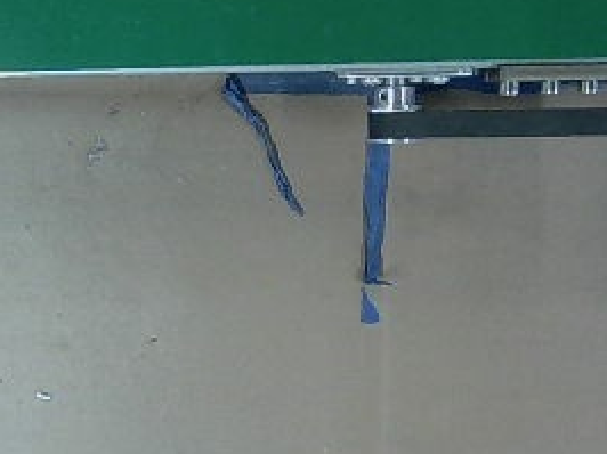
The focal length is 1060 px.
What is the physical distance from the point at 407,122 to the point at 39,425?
0.670ft

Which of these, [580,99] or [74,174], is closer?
[580,99]

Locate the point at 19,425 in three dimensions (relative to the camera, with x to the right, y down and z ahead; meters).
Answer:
(-0.122, 0.085, 0.453)

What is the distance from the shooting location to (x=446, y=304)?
455mm

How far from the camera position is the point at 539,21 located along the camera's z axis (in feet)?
1.22

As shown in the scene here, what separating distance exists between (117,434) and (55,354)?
0.04 m

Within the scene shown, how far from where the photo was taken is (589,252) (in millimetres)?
454

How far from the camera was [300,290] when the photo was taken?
452 mm

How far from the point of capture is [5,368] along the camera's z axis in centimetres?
45.0

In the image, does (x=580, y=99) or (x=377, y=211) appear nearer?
(x=580, y=99)

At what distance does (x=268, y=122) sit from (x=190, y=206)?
0.05 meters

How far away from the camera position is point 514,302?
17.93 inches

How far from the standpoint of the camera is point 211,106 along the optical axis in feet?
1.45

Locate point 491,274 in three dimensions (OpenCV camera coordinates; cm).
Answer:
(7.9, 2.0, 45.4)

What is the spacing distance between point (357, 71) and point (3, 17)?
0.13 meters

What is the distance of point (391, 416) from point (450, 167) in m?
0.11

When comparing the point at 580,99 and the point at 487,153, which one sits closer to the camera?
the point at 580,99

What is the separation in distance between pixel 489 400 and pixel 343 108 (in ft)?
0.46

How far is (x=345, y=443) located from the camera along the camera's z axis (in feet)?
1.51

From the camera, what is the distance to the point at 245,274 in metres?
0.45

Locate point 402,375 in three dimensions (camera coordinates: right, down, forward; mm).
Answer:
(42, 63, 457)
